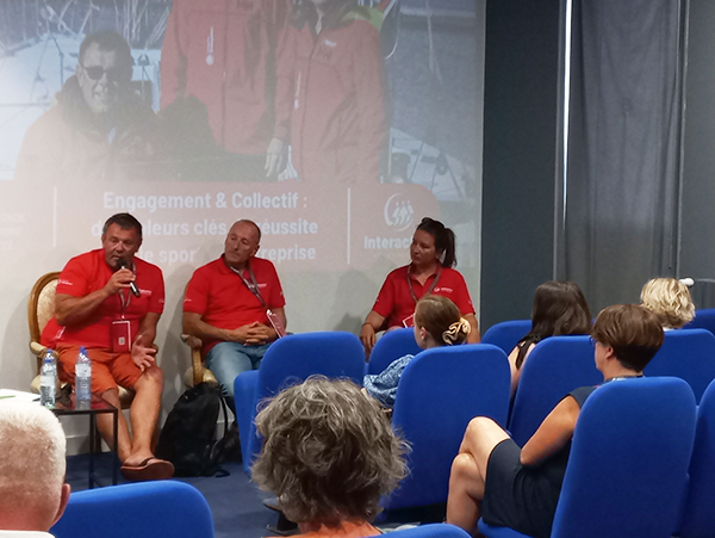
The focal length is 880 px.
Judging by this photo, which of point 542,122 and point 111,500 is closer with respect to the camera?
point 111,500

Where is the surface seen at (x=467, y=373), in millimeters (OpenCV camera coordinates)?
(393, 374, 3143)

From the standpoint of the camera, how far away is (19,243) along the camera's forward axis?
16.5 feet

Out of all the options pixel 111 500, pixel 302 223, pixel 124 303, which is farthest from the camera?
pixel 302 223

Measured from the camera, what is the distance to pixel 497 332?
14.1 feet

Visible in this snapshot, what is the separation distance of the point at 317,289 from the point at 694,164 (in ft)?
8.32

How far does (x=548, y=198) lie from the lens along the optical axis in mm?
6043

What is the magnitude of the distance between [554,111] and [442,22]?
1.09 meters

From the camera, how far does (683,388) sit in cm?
252

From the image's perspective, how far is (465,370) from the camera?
3.13 metres

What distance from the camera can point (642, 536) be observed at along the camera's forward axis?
2.64 m

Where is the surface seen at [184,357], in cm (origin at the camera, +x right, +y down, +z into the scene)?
(-109, 55, 553)

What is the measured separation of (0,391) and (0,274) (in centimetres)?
141

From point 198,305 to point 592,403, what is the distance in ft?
10.5

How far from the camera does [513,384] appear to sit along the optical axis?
3.62 m

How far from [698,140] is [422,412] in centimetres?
323

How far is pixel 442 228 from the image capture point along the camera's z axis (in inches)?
224

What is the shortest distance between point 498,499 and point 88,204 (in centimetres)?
333

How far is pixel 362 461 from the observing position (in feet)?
5.05

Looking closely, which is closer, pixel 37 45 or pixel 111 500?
pixel 111 500

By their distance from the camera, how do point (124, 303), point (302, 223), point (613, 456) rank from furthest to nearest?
point (302, 223), point (124, 303), point (613, 456)

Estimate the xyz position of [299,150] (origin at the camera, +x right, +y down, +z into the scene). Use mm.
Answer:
(-384, -785, 5863)

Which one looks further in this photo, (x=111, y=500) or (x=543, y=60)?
(x=543, y=60)
